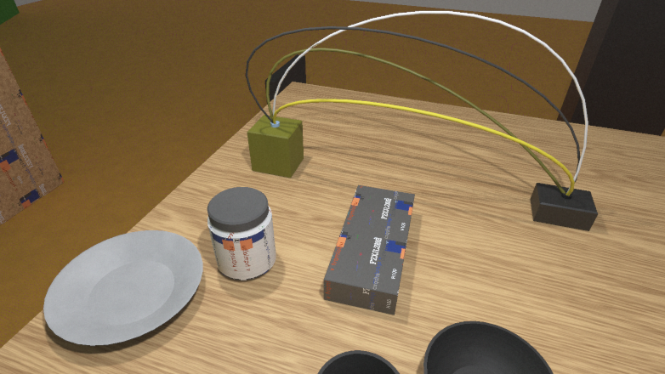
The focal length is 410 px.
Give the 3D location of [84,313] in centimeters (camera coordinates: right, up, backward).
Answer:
(-27.8, -14.2, -45.7)

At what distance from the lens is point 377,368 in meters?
0.329

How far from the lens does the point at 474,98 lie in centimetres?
257.2

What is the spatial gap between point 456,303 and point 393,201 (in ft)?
0.529

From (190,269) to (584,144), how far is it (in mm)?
529

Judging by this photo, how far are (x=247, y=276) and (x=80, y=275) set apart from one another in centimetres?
20.1

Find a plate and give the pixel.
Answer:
[122,287]

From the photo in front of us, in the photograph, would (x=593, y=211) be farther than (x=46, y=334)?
Yes

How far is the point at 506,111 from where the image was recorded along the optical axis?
2.422 metres

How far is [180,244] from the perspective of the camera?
528 mm

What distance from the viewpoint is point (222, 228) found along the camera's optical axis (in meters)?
0.454

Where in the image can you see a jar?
(241,233)

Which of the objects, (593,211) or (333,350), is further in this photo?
(593,211)

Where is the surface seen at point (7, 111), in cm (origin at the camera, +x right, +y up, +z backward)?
(-120.6, 27.9, -152.3)

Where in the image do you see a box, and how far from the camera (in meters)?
(371,251), 0.497 meters

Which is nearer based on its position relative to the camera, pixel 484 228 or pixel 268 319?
pixel 268 319

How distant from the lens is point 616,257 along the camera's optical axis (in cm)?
54.2

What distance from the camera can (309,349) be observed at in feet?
1.411

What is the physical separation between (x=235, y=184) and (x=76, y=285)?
0.265 m

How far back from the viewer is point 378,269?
1.551 feet
